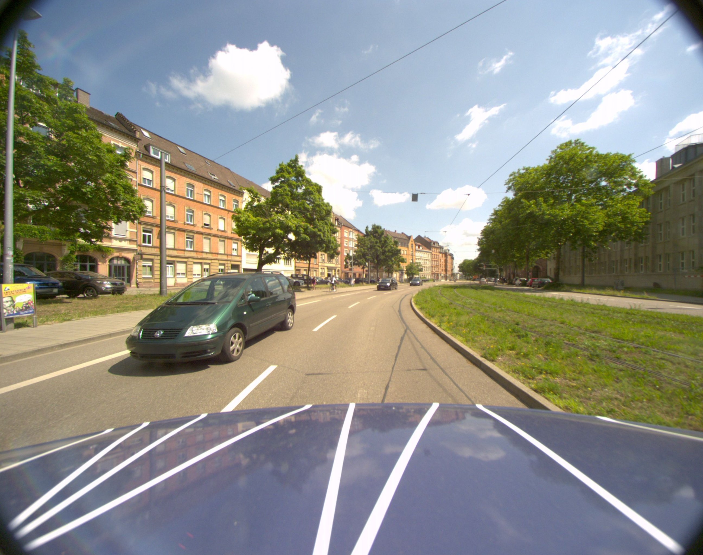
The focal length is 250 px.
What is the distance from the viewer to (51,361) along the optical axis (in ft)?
17.2

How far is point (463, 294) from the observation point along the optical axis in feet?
64.4

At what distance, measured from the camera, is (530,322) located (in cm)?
823

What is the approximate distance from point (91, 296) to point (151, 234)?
17.2m

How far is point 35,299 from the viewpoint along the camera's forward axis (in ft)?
23.0

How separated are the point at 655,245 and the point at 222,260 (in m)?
54.7

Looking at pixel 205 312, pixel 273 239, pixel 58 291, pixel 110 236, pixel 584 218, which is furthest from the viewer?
pixel 584 218

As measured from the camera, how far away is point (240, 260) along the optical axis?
38994 millimetres

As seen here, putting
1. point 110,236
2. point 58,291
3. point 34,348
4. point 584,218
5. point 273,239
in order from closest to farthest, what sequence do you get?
point 34,348
point 58,291
point 110,236
point 273,239
point 584,218

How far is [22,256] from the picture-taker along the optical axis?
19384 millimetres

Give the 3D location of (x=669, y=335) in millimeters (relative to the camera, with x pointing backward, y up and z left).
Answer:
(-6349, -1428, -8151)

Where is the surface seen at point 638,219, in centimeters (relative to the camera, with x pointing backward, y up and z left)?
(-2288, 567, -2648)

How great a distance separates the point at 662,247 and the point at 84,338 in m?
46.8

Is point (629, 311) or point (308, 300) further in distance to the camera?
point (308, 300)

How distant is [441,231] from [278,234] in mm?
14344

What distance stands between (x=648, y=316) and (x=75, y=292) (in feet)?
88.9

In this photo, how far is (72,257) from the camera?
2199 centimetres

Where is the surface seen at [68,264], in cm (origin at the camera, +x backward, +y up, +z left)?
(-2182, 135, 2511)

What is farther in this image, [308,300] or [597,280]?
[597,280]

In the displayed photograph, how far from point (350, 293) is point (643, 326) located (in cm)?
2143

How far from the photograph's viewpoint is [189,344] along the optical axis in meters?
4.22

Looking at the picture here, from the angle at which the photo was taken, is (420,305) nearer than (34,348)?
No

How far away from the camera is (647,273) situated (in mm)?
29197
